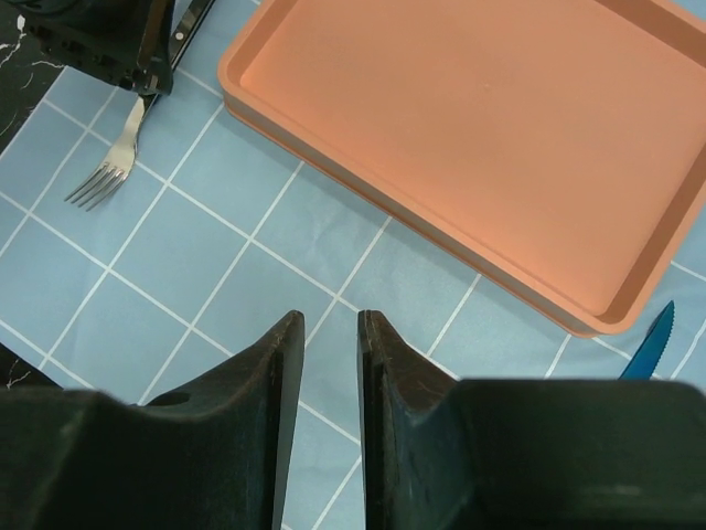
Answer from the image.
1. By how much does the camera's distance to the spot at pixel (325, 22) exceed its distance to the spot at pixel (502, 396) in millimetres?
304
2. 160 mm — is the spot at pixel (293, 115) closer than that to the camera? Reply YES or NO.
NO
3. Where along the depth axis is the spot at pixel (567, 366), counting from the camera in millimetres?
323
4. Of the spot at pixel (151, 30) and the spot at pixel (288, 23), which is a longer way from the camera?
spot at pixel (288, 23)
5. Find the distance between the spot at pixel (592, 120) and the camera. Answer in millimetres.
326
6. Roughly how far is the spot at pixel (151, 30) from the spot at pixel (567, 366) in the actual scene in millimetres?
360
